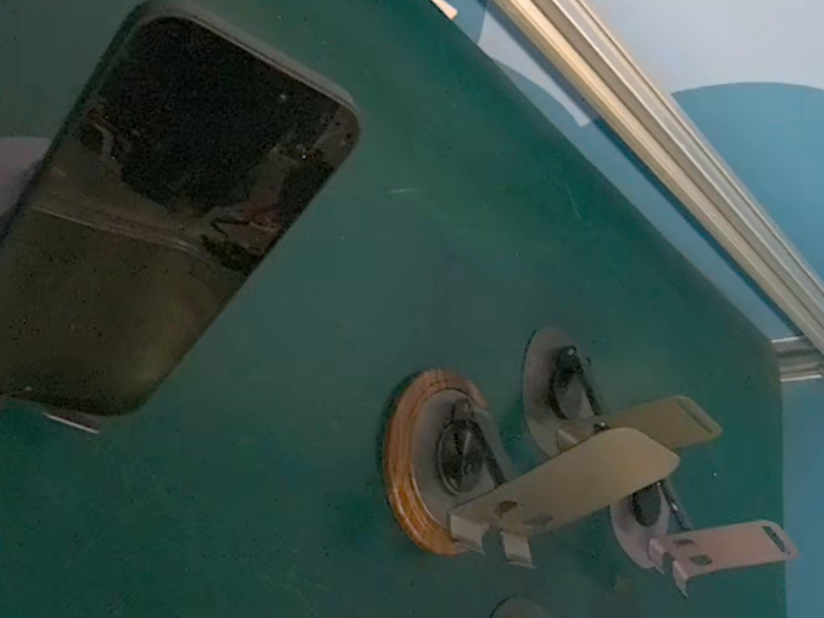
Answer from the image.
What does the phone measure across?
Answer:
about 6.8cm
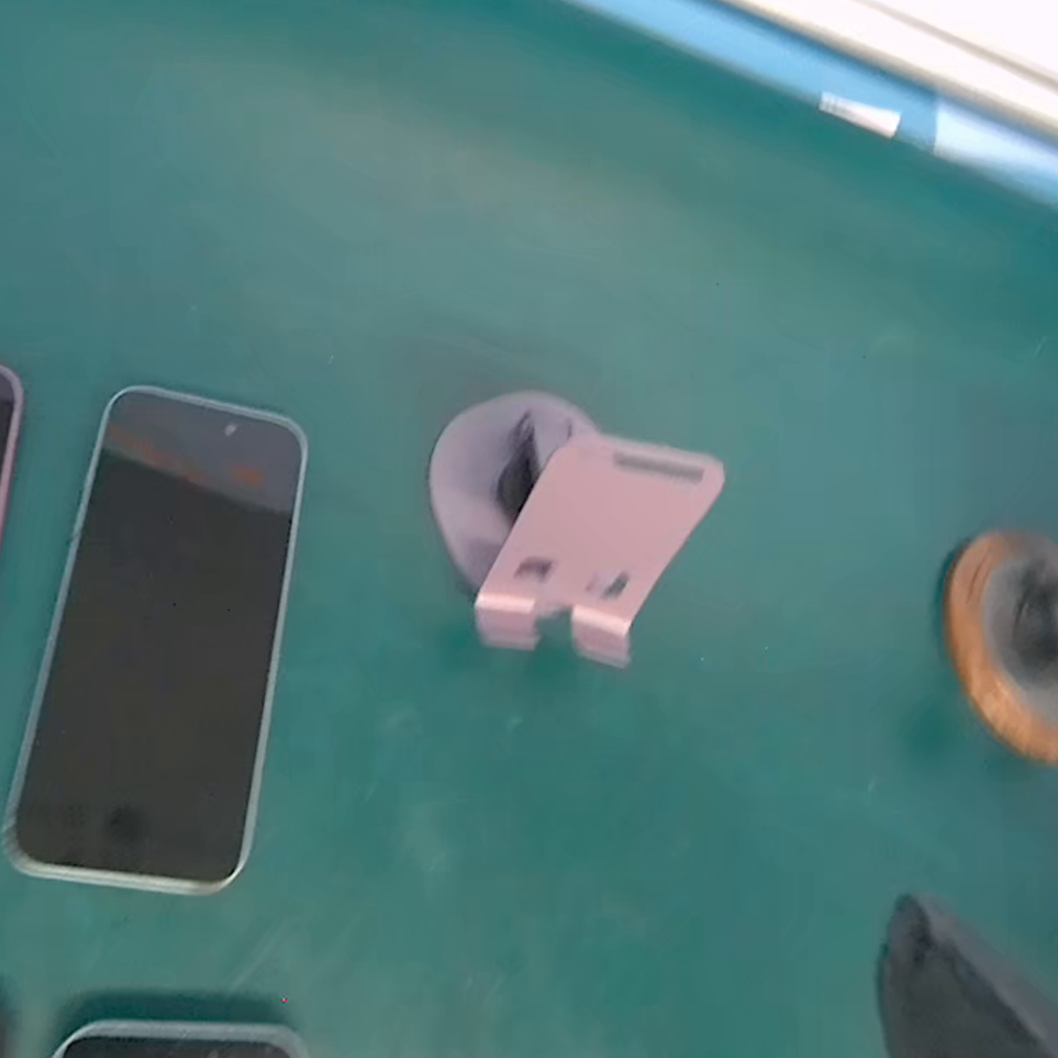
What does the grey-edged phone measure across?
Answer:
about 7.1cm
